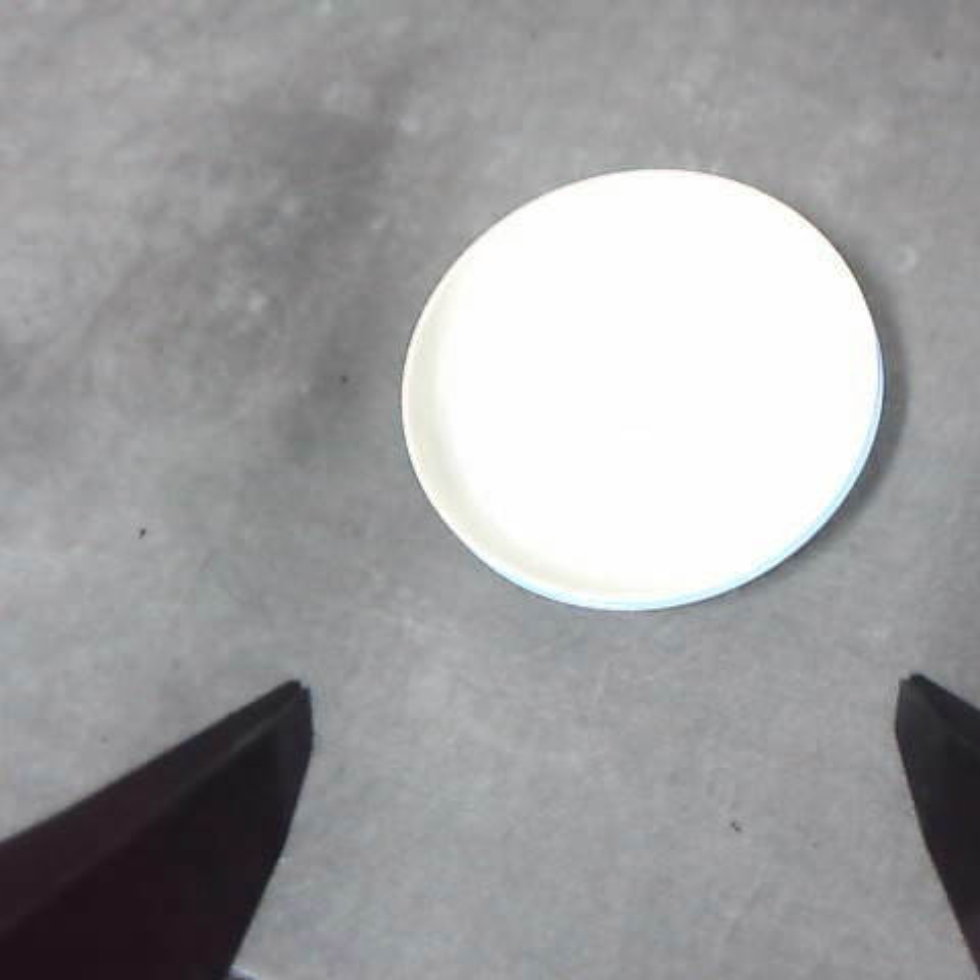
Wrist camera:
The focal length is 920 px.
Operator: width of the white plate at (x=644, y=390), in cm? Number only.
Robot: 20.5
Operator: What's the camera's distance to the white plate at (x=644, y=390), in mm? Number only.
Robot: 419
